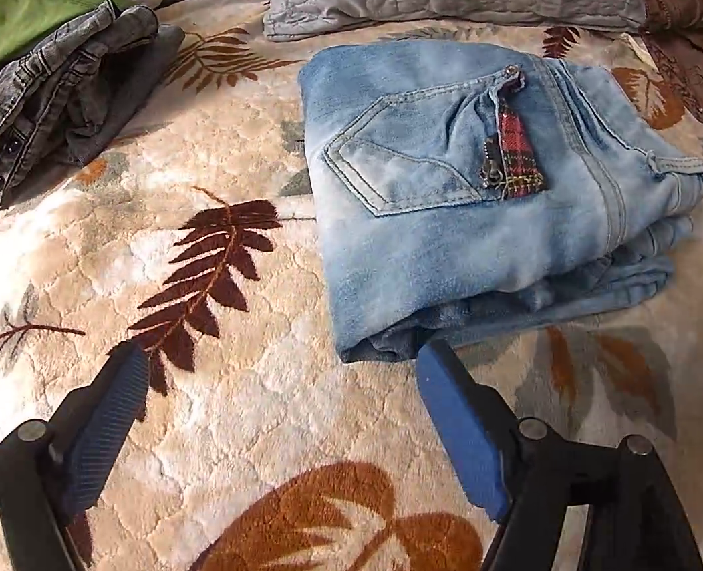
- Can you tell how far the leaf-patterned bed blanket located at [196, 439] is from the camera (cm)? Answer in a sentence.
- The depth is 16.6 cm.
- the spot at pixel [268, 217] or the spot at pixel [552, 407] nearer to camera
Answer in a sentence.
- The nearer one is the spot at pixel [552, 407].
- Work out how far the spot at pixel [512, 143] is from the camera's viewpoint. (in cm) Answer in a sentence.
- It's 18.4 cm away.
